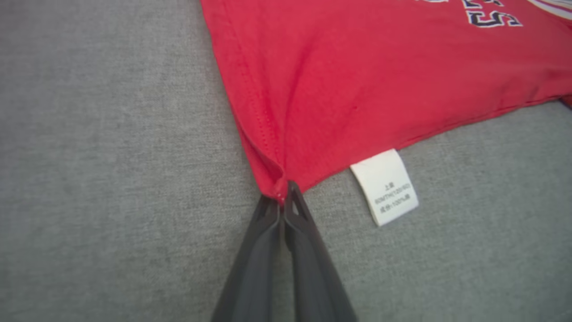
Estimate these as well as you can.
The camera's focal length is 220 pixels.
Tell which is farther away: the white care label near (384, 187) or the surface at (83, 226).
Options: the white care label near (384, 187) | the surface at (83, 226)
=> the white care label near (384, 187)
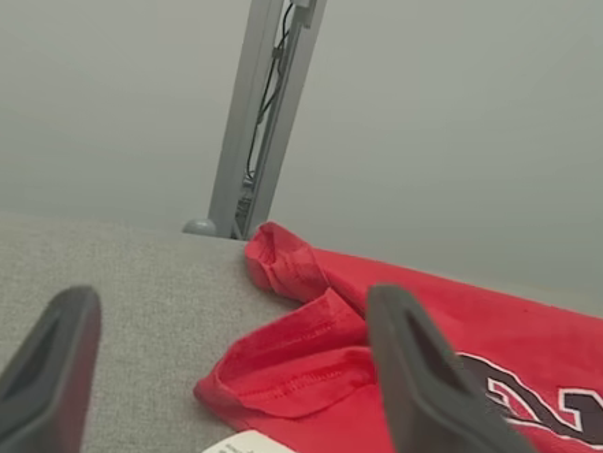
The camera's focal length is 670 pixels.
Tell which is farther away: the surface at (561, 338) or the surface at (157, 133).
Options: the surface at (157, 133) | the surface at (561, 338)
=> the surface at (157, 133)
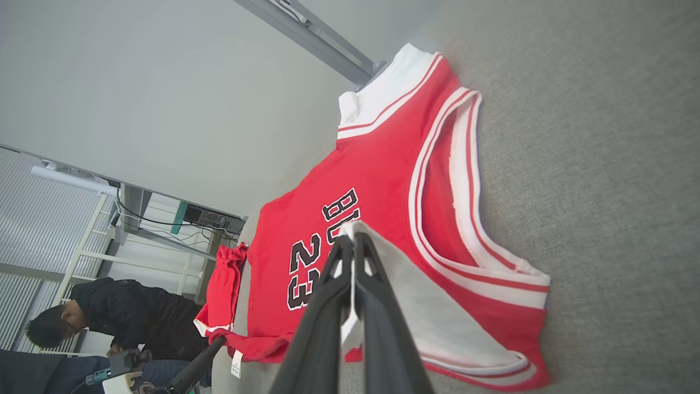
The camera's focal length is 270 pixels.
Tell which is farther away: the person near (126, 312) or the surface at (446, 179).
Options: the surface at (446, 179) | the person near (126, 312)
=> the person near (126, 312)
